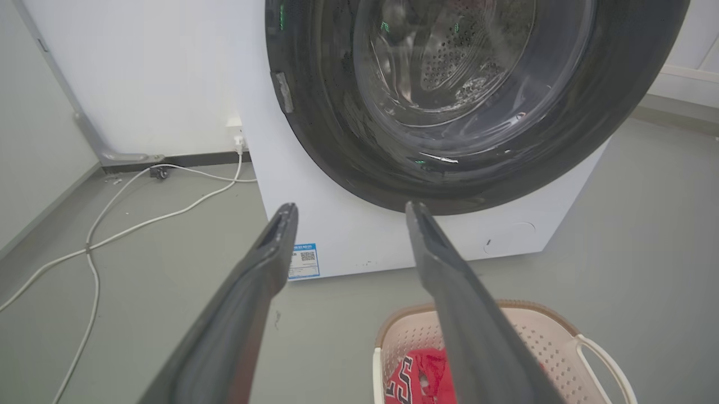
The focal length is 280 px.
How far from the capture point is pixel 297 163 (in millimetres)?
416

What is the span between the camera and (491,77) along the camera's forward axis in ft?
1.352

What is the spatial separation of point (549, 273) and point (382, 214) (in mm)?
463

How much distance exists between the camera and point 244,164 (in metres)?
1.083

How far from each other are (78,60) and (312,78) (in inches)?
38.12

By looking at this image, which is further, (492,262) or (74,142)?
(74,142)

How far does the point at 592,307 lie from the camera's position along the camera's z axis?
1.869 feet

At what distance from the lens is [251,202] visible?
893 millimetres

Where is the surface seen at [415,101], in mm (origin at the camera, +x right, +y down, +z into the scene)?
(89, -140, 419)

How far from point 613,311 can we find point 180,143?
1377mm

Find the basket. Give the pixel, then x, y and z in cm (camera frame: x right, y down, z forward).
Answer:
[545,343], at (29.9, 23.9, 42.4)

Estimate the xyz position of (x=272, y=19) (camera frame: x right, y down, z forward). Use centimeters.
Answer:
(-8.7, -17.9, 27.9)

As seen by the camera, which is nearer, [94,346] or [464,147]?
[464,147]

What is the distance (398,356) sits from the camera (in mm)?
448

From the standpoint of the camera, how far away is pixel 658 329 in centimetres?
51.9

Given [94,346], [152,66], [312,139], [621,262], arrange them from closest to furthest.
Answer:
[312,139]
[94,346]
[621,262]
[152,66]

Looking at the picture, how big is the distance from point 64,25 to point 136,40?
0.198 metres

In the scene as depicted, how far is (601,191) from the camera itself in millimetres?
877
